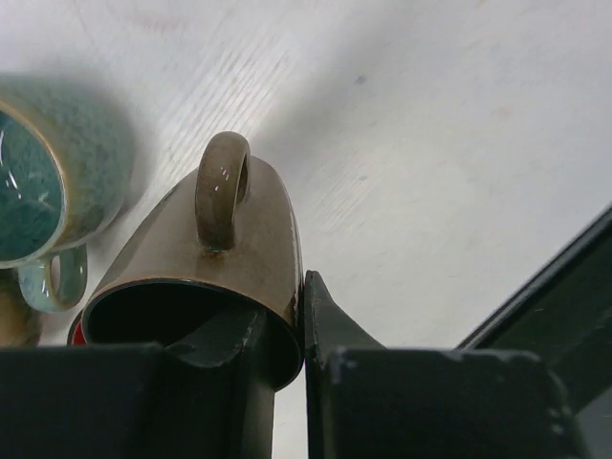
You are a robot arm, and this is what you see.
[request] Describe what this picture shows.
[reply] A dark gripper is at a brown mug lying on its side on a pale surface, with a teal mug beside it at the left.
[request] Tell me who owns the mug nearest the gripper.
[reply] I can't tell from the photo who owns that mug.
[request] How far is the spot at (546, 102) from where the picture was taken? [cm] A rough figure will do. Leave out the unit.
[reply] 27
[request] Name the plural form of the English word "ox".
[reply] The plural of "ox" is "oxen".
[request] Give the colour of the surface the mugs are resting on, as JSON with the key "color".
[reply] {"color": "white"}
